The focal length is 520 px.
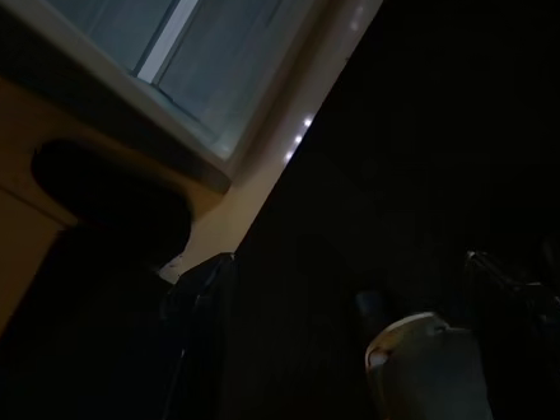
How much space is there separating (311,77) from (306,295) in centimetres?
30.2

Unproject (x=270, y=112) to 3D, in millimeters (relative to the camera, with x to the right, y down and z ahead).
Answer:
(-11, -128, 692)

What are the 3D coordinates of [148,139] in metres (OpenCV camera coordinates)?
(-0.109, -0.059, 0.448)

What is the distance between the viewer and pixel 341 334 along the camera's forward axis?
66.9 cm

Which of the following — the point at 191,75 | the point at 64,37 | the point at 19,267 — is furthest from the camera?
the point at 19,267

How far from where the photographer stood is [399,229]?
2.243ft

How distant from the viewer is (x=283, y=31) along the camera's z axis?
0.63 m

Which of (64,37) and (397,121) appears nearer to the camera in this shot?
(64,37)

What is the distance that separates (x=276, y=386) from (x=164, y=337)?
0.63 m

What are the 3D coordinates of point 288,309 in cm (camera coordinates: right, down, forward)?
(1.2, 13.1, 68.0)

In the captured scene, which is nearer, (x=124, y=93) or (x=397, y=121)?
(x=124, y=93)

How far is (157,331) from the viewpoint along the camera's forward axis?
7.7 cm

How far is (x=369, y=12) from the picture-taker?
2.392 feet

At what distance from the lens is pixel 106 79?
0.34 meters

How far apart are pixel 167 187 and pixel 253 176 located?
0.11m

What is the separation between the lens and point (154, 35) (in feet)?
1.34

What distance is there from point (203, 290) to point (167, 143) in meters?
0.41

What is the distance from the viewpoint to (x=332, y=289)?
2.227 feet

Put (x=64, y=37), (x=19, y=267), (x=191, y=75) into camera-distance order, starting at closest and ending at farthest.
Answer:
1. (x=64, y=37)
2. (x=191, y=75)
3. (x=19, y=267)

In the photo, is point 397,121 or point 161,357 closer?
point 161,357

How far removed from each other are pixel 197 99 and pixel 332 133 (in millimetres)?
222

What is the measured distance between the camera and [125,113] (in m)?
0.39

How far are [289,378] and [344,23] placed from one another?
0.49 metres
